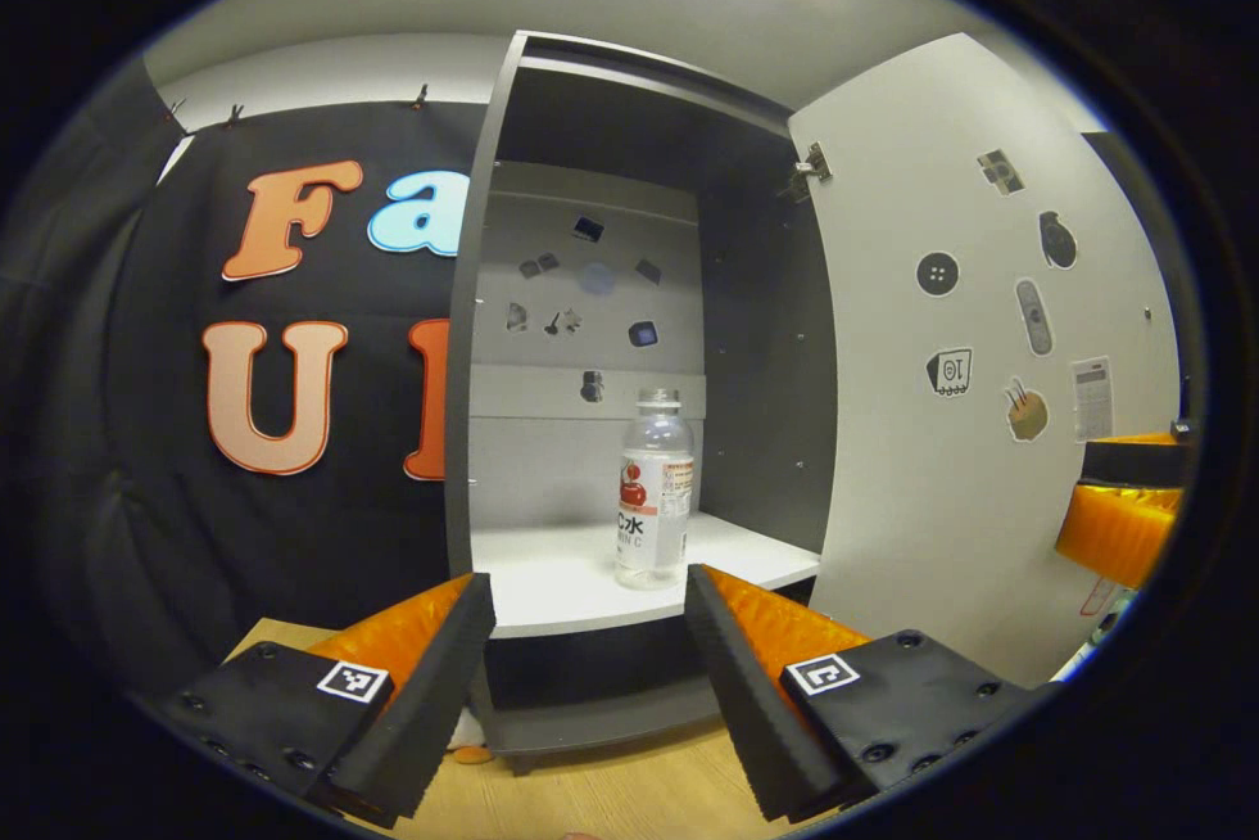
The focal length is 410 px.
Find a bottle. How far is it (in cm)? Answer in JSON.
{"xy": [655, 469], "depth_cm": 32.7}
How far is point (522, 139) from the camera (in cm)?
48.6
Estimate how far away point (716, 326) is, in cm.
58.7
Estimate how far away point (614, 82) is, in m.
0.332
